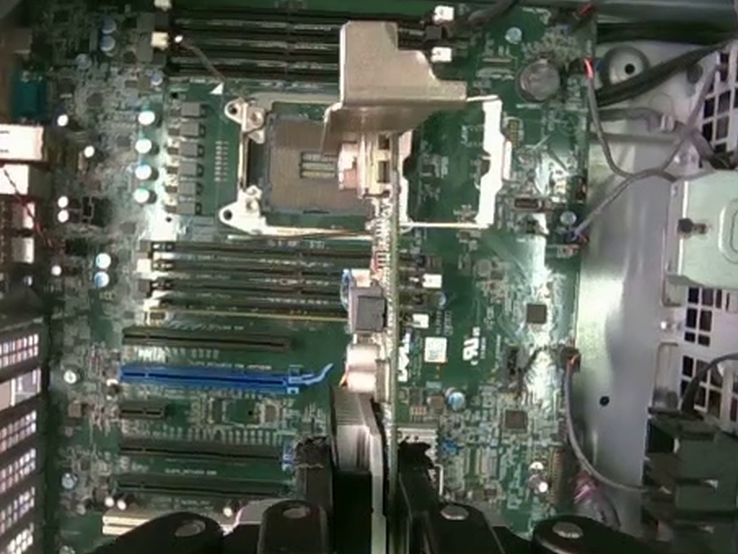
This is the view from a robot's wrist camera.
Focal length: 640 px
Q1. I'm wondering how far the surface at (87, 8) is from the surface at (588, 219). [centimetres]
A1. I'd say 28.3 centimetres.

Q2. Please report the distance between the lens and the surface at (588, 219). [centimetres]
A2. I'd estimate 32.1 centimetres.

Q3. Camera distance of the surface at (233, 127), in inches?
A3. The depth is 13.3 inches.

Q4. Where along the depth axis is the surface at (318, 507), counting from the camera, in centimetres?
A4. I'd estimate 11.4 centimetres.

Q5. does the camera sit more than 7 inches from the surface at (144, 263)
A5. Yes.

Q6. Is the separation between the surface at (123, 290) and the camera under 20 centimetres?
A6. No.

